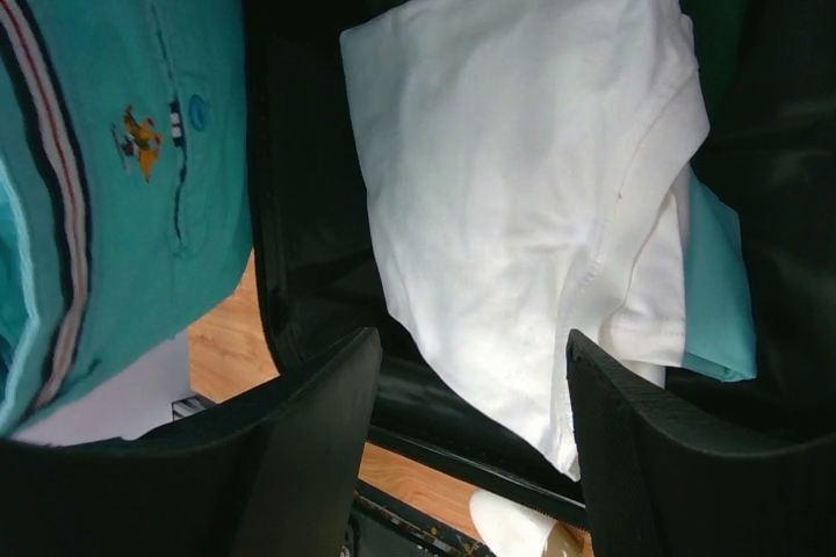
left or right the white shirt at (523,174):
right
camera range to the white shirt at (523,174) (m):
0.26
